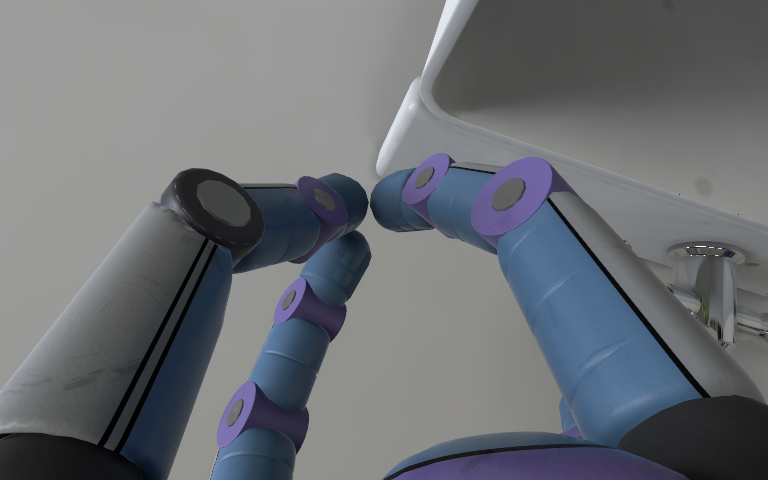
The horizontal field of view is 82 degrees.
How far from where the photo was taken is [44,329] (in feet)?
0.99

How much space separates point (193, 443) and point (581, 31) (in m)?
0.39

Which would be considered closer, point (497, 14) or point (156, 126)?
point (497, 14)

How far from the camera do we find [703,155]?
30.6 cm

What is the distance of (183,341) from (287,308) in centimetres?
9.3

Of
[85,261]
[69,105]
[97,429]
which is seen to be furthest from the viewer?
[69,105]

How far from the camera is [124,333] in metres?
0.06

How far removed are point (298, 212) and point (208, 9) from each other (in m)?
0.36

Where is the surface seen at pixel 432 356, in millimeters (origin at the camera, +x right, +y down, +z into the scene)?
(39, 94, 356)

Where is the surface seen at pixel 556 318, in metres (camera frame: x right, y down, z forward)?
(0.027, 0.013, 0.071)

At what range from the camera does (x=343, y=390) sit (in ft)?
1.10

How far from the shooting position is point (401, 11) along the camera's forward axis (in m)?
0.43

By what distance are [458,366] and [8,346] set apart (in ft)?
1.05

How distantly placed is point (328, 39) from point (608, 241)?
1.278 feet

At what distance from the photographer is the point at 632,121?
0.30 meters

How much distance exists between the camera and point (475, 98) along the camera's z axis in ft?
0.91

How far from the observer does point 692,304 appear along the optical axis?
0.34 meters

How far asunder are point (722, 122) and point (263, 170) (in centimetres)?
34.4

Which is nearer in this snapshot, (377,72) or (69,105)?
(69,105)

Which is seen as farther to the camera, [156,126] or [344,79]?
[344,79]

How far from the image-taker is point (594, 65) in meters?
0.30

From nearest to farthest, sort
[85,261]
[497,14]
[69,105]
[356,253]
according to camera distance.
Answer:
[356,253] < [497,14] < [85,261] < [69,105]

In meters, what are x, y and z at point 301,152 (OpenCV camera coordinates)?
(-0.070, -0.074, 0.374)
